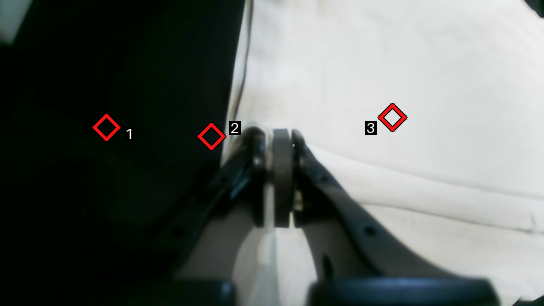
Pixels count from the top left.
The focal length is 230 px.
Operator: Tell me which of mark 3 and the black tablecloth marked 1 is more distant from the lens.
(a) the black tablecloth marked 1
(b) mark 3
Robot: b
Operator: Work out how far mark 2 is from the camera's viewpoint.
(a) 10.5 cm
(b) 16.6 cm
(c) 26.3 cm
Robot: b
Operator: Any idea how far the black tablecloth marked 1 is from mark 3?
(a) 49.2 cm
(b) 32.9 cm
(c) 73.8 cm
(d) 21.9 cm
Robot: d
